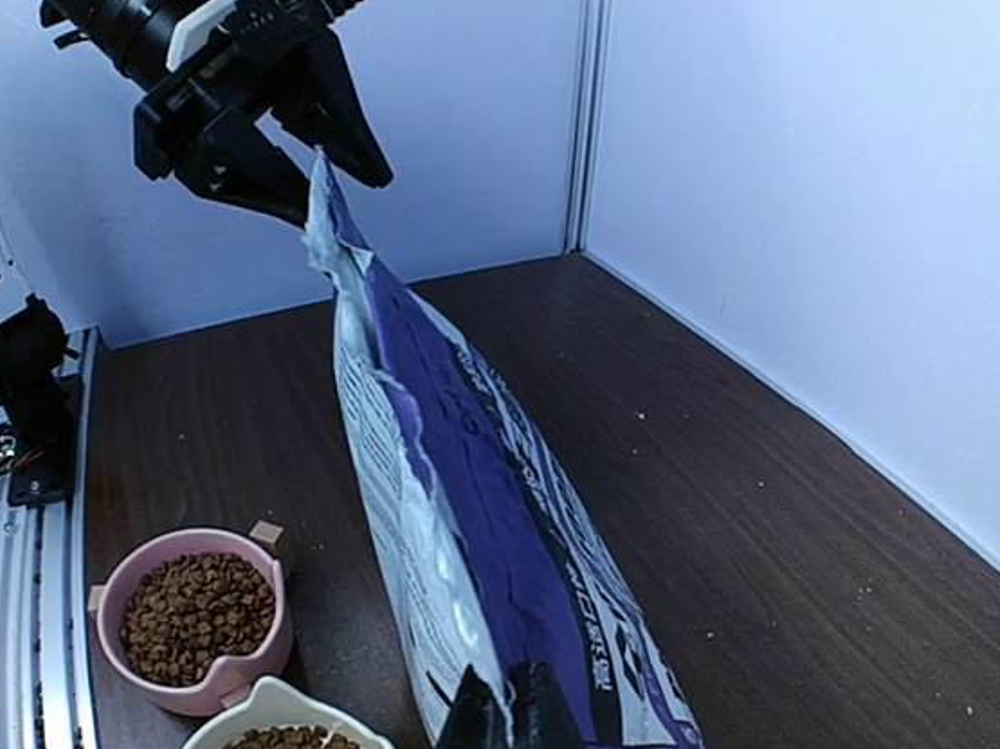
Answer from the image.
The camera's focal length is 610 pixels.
How far in the gripper's pointing direction does the small pale bowl at pixel [229, 677] lie beyond the fingertips? 126 millimetres
How far in the gripper's pointing direction does the white bowl at pixel [272, 704] lie beyond the fingertips? 121 millimetres
Side of the white bowl at pixel [272, 704] with respect to the end effector: left or right? left
For the small pale bowl at pixel [229, 677], give the up-or-down offset from the gripper's boresight in the wrist image. 189 millimetres down
What's the image-vertical offset of the white bowl at pixel [272, 704] from the gripper's line in the wrist camera? 203 millimetres down
For alignment with the small pale bowl at pixel [229, 677], is a rightward move of the end effector required? True or false? false
